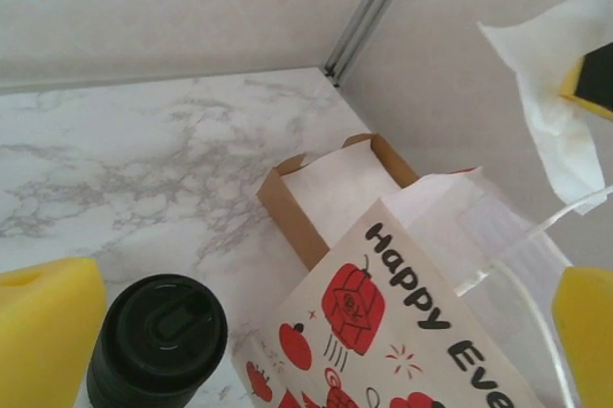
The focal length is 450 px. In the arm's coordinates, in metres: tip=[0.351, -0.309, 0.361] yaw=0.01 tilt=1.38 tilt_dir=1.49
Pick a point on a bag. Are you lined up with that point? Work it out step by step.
Bag: at (419, 331)
Spot straight below the gripper: below the picture
Gap right in the picture ≈ 0.113 m
Gap up in the picture ≈ 0.067 m
Picture right, in the arm's axes = (cos(yaw), sin(yaw)) = (cos(0.01), sin(0.01)) = (1.000, 0.010)
Picture up, in the arm's axes = (-sin(yaw), cos(yaw)) = (-0.010, 1.000)
Move = gap right · picture right + gap up · picture up = 0.113 · (1.000, 0.010) + 0.067 · (-0.010, 1.000) = (0.112, 0.068) m
New position = tip + move = (0.351, -0.309) + (0.112, 0.068) = (0.463, -0.241) m
Distance to move = √(0.112² + 0.068²) = 0.131 m
Lined up (within 0.02 m)? 0.131 ≥ 0.02, so no
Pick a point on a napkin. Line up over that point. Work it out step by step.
Napkin: at (548, 96)
Spot straight below the gripper: below the picture
Gap right in the picture ≈ 0.220 m
Gap up in the picture ≈ 0.260 m
Picture right, in the arm's axes = (cos(yaw), sin(yaw)) = (cos(0.01), sin(0.01)) = (1.000, 0.010)
Picture up, in the arm's axes = (-sin(yaw), cos(yaw)) = (-0.010, 1.000)
Move = gap right · picture right + gap up · picture up = 0.220 · (1.000, 0.010) + 0.260 · (-0.010, 1.000) = (0.217, 0.262) m
New position = tip + move = (0.351, -0.309) + (0.217, 0.262) = (0.568, -0.047) m
Distance to move = √(0.217² + 0.262²) = 0.340 m
Lined up before the move (within 0.02 m)? 0.340 ≥ 0.02, so no
